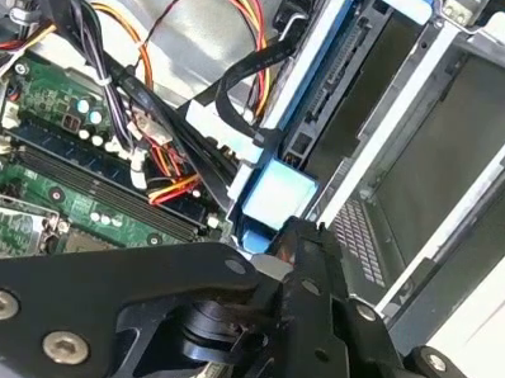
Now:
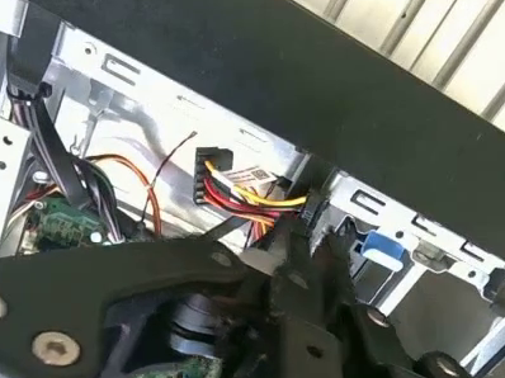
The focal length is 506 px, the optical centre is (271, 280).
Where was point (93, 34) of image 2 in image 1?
out of view
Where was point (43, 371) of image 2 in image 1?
on the gripper
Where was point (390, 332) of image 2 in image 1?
on the gripper
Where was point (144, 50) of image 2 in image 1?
out of view
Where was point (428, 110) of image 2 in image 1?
out of view
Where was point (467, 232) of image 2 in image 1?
out of view
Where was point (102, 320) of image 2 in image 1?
on the gripper
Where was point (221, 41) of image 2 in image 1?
out of view
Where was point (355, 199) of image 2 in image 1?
out of view
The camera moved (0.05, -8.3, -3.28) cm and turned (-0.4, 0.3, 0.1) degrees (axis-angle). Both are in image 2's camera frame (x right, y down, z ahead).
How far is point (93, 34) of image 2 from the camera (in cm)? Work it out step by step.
Match in image 1: out of view, so can't triangulate
Estimated depth ≈ 14.6 cm
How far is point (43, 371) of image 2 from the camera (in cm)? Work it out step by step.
Match in image 1: it moves with the camera, so can't triangulate
Estimated depth ≈ 6.5 cm
